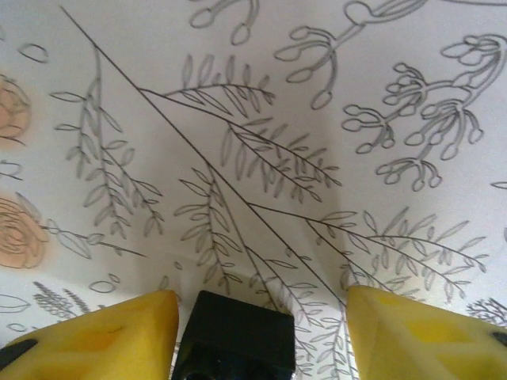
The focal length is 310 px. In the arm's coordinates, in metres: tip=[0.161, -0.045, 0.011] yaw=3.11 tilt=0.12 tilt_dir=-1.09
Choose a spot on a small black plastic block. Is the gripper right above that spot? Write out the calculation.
Small black plastic block: at (234, 340)
Where the gripper would land: (262, 303)
Error right in the picture ≈ -0.007 m
Error up in the picture ≈ -0.003 m
Picture right, in the arm's axes = (cos(yaw), sin(yaw)) = (cos(3.11), sin(3.11)) = (-1.000, 0.032)
Picture up, in the arm's axes = (-sin(yaw), cos(yaw)) = (-0.032, -1.000)
Move = error right × picture right + error up × picture up = -0.007 × (-1.000, 0.032) + (-0.003) × (-0.032, -1.000) = (0.007, 0.003) m
Goal = tip + move = (0.161, -0.045) + (0.007, 0.003) = (0.168, -0.042) m
Distance to move = √(0.007² + 0.003²) = 0.008 m
Lined up (within 0.02 m)? 0.008 < 0.02, so yes
